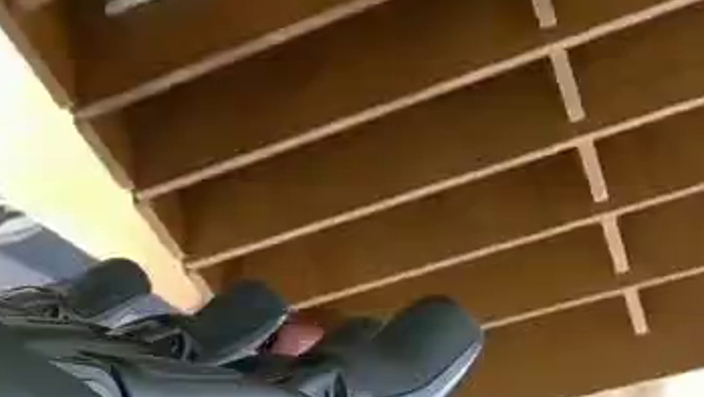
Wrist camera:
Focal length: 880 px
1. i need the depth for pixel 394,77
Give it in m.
0.189m
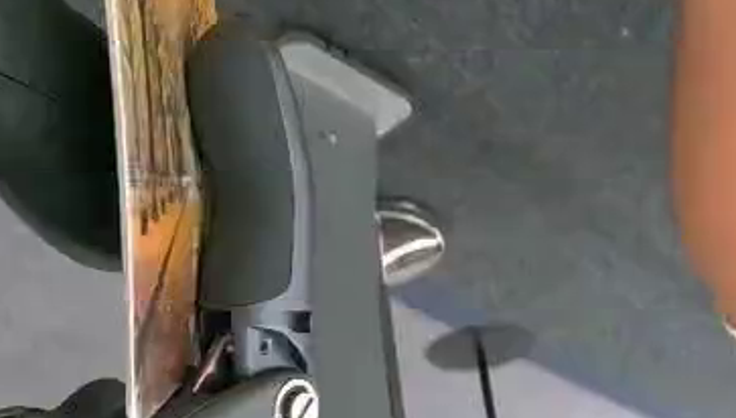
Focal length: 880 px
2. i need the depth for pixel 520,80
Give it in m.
1.580m
